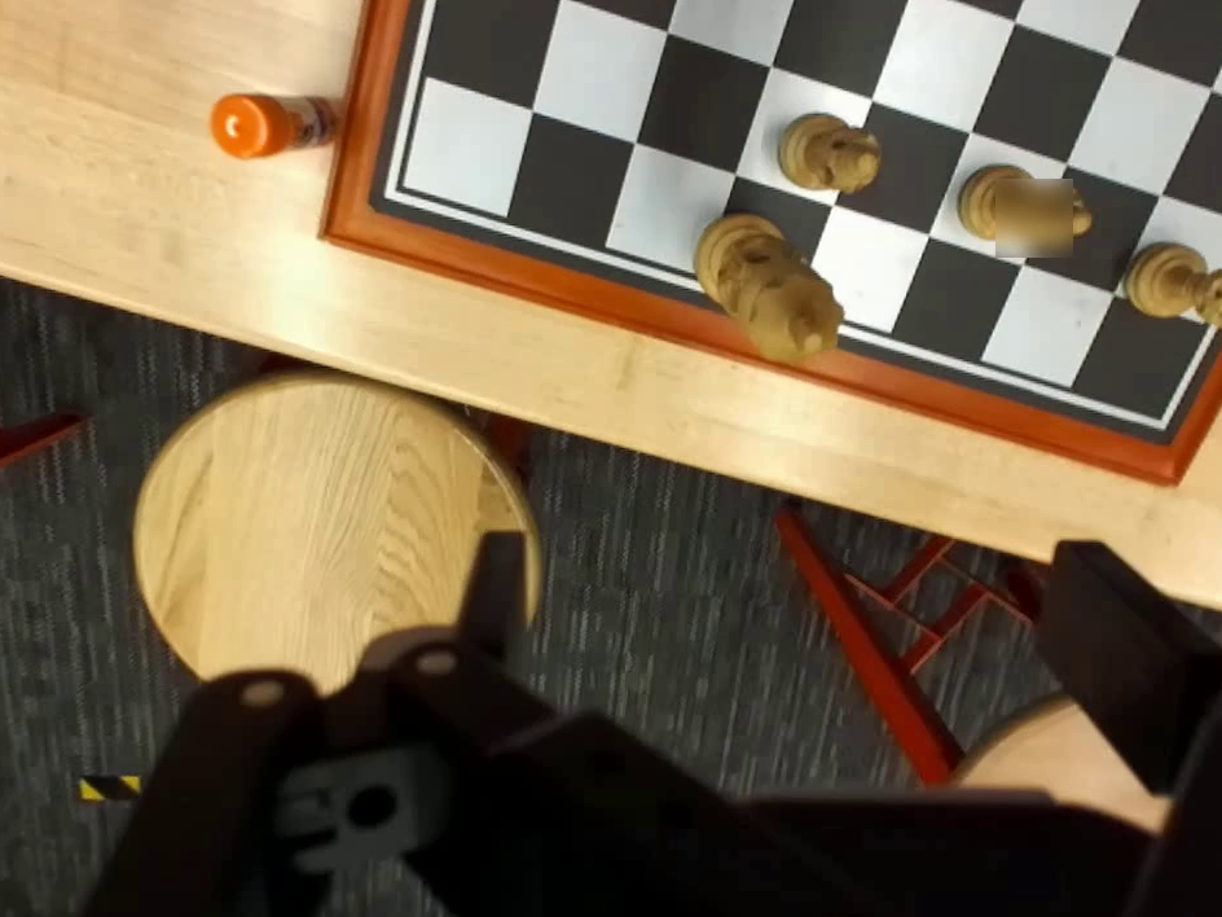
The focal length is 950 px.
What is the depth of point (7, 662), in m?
1.54
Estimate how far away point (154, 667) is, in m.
1.54
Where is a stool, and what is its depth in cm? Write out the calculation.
Position in the image: (330, 518)
Edge pixels: (135, 572), (519, 483)
Apparent size = √((519 − 135)² + (572 − 483)²) = 394 px
Physical size ≈ 32.6 cm
Distance = focal length × physical size ÷ apparent size = 950 × 32.6 ÷ 394 = 78.6 cm
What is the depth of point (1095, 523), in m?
0.42
